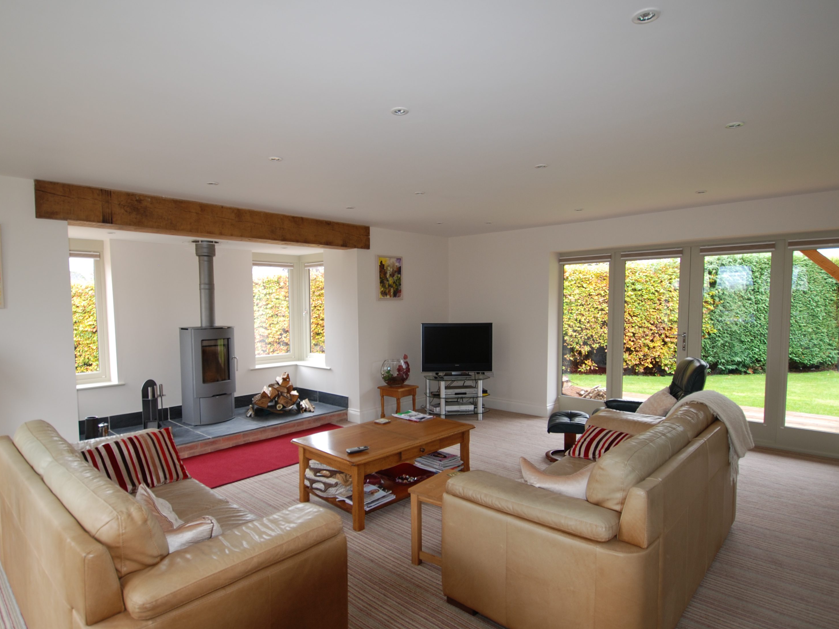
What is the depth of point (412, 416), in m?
4.566
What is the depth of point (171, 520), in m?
1.989
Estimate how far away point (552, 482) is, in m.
2.219
